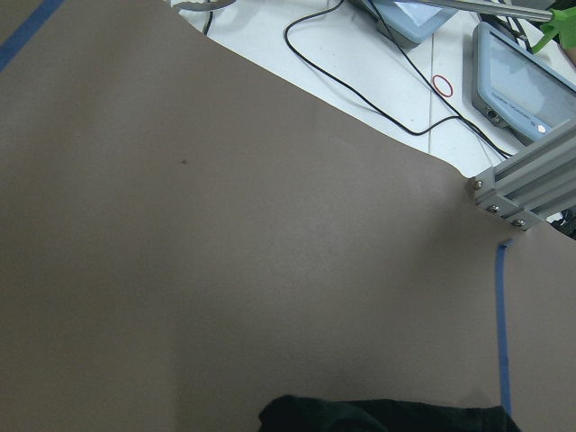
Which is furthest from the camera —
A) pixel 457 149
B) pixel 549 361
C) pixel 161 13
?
pixel 457 149

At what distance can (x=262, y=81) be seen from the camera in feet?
1.09

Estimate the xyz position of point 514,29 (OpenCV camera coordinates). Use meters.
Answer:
(0.451, -0.378, 0.831)

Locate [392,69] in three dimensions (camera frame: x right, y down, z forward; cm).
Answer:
(15.4, -22.0, 61.8)

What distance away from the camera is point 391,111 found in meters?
0.57

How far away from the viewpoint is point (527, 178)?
0.34 metres

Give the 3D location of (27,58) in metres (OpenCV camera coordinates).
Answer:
(-0.158, -0.097, 0.253)

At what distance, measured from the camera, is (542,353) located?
1.128 feet

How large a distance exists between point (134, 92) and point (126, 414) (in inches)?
7.65

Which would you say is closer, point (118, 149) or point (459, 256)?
point (118, 149)

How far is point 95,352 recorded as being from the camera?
205 mm

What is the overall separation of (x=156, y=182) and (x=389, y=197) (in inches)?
7.25

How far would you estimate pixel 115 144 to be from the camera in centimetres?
25.5

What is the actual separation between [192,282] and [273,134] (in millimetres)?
132

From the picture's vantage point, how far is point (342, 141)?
345 mm

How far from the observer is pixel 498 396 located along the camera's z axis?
0.30 metres

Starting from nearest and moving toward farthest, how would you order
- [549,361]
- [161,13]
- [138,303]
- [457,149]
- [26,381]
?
1. [26,381]
2. [138,303]
3. [161,13]
4. [549,361]
5. [457,149]

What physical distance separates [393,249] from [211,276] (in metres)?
0.15

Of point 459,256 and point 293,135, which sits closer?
point 293,135

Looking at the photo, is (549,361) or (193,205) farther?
(549,361)

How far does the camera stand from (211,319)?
23.7cm

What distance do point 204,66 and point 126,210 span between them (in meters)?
0.13

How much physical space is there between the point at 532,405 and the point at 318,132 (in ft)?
0.87
